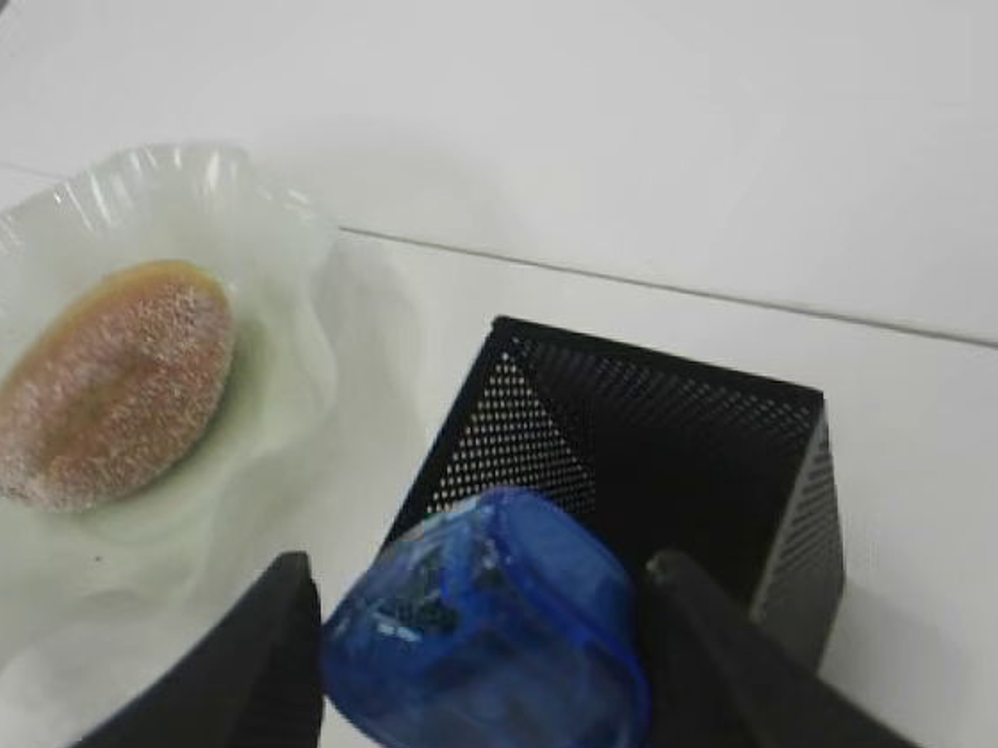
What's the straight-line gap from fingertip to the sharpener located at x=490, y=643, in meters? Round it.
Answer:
Roughly 0.02 m
